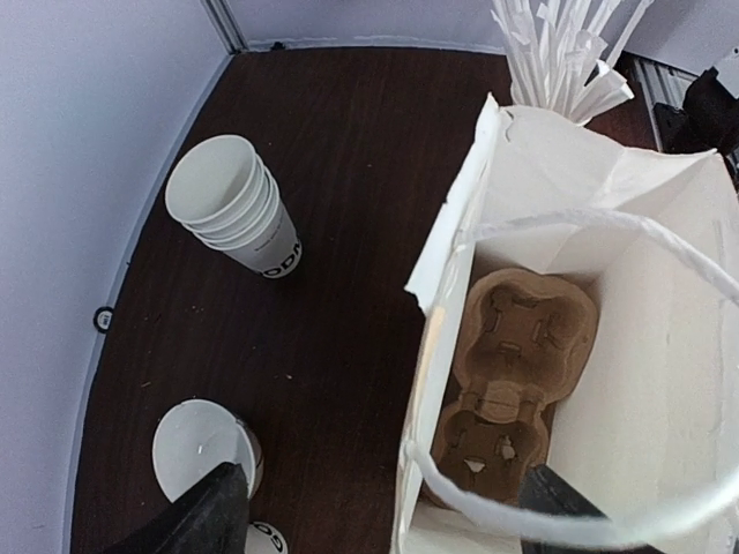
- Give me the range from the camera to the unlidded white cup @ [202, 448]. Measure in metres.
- I'd estimate 0.352 metres.
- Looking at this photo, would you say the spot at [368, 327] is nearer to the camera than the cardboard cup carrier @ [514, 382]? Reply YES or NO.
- NO
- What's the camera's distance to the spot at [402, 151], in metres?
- Somewhere near 0.463 metres.
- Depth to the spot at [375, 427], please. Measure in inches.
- Its depth is about 14.2 inches.
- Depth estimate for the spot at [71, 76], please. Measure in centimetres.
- About 33.2 centimetres from the camera.
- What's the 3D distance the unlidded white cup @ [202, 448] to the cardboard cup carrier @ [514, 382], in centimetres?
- Somewhere around 31.1 centimetres.
